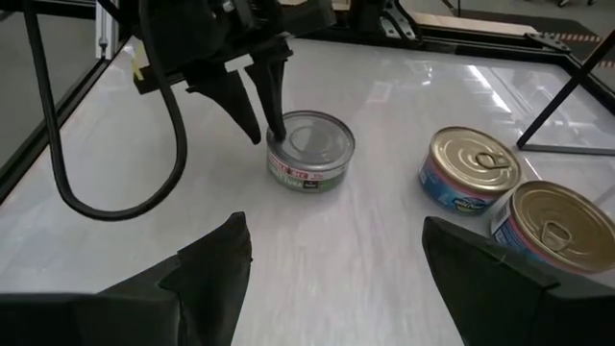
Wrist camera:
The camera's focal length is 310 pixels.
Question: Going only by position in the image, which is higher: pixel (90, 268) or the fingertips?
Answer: The fingertips

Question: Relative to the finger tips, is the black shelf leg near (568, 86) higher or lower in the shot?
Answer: Higher

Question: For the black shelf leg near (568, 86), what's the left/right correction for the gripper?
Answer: Right 253 mm

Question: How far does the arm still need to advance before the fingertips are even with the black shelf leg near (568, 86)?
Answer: ~235 mm

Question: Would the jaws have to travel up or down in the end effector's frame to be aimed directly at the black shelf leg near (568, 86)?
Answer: Up

